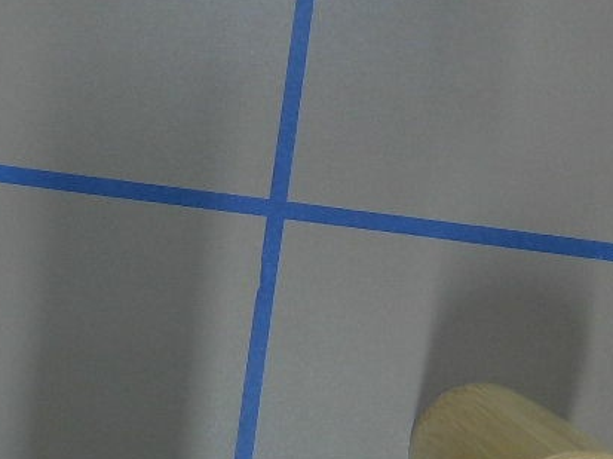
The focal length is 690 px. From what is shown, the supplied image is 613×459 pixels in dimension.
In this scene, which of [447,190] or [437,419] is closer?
[437,419]

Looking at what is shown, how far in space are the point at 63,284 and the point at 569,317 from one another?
0.28 m

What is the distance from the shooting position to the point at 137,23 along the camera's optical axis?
0.38 meters

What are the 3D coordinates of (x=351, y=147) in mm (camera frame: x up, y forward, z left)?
(46, 389, -25)

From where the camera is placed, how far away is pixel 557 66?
393 millimetres

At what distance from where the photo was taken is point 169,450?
0.38m

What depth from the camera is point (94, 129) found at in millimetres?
383

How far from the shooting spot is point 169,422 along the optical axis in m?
0.39

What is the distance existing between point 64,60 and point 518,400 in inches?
12.09

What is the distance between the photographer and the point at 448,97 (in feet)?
1.28

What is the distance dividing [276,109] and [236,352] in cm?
13.9

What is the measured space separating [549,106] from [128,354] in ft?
0.90

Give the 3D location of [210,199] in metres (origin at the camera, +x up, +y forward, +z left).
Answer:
(0.017, 0.386, 0.055)

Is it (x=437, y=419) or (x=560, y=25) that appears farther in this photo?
(x=560, y=25)

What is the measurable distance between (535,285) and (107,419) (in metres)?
0.25

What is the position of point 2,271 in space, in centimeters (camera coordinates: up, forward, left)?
(-2.4, 38.1, 17.3)

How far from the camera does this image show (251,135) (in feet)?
1.27

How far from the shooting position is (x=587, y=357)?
0.39 m

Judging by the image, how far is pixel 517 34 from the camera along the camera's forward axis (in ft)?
1.29

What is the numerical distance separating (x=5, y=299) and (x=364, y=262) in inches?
8.06

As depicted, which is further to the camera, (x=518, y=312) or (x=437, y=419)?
(x=518, y=312)
